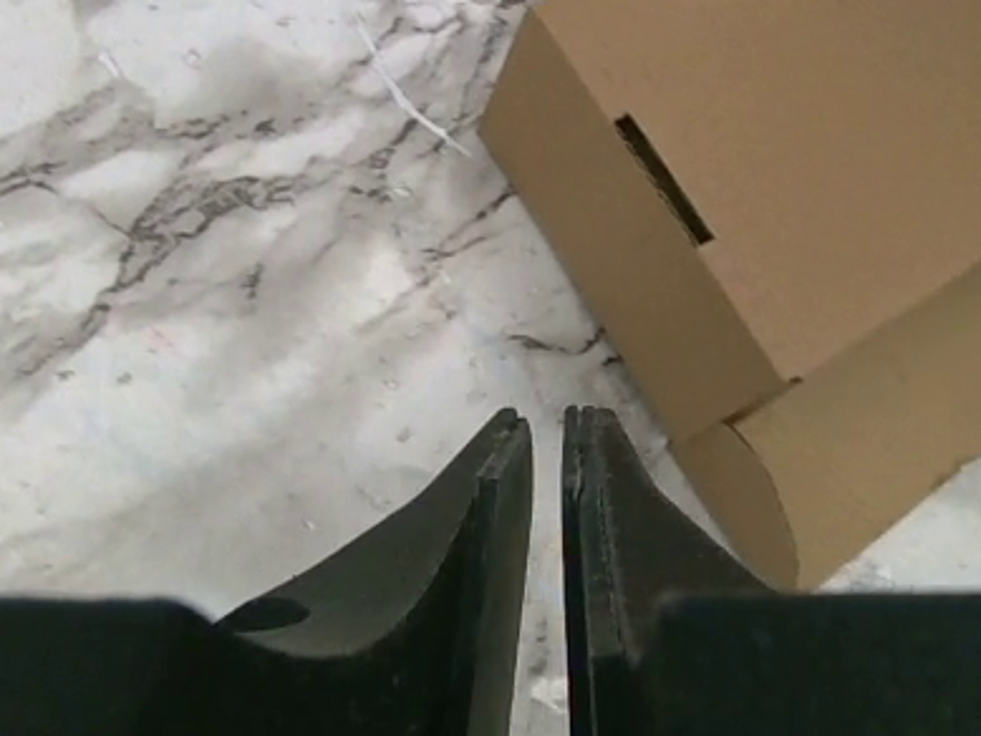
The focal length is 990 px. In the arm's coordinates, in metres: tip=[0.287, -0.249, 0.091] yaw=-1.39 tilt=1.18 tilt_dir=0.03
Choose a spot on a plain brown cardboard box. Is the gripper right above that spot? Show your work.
Plain brown cardboard box: at (848, 155)
Going straight down, the gripper lands at: (436, 481)
Error right in the image ≈ 0.069 m
Error up in the image ≈ 0.063 m
Image right, in the arm's axes = (cos(yaw), sin(yaw)) = (cos(-1.39), sin(-1.39)) = (0.180, -0.984)
Image up, in the arm's axes = (-sin(yaw), cos(yaw)) = (0.984, 0.180)
Move = error right × image right + error up × image up = 0.069 × (0.180, -0.984) + 0.063 × (0.984, 0.180) = (0.074, -0.057) m
New position = tip + move = (0.287, -0.249) + (0.074, -0.057) = (0.361, -0.306) m
Length of the move = √(0.074² + (-0.057)²) = 0.093 m
Lined up (within 0.02 m)? 0.093 ≥ 0.02, so no
